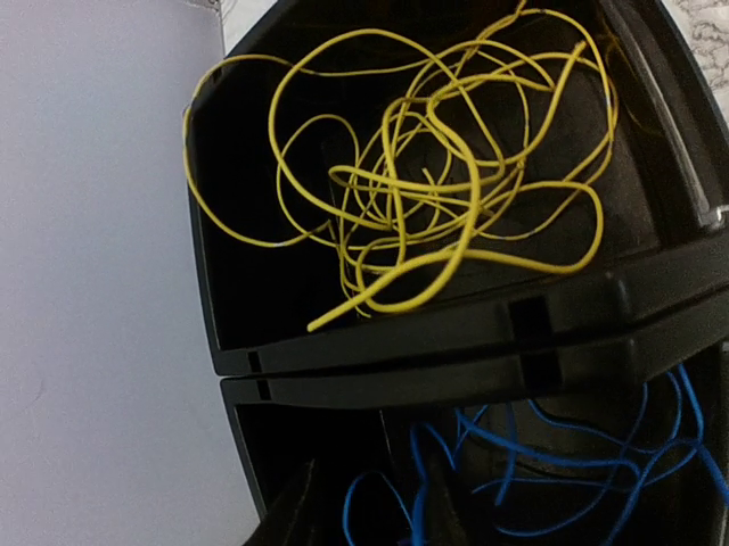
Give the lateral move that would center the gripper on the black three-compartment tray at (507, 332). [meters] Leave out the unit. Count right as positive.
0.023

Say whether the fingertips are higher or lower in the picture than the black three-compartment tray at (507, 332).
lower

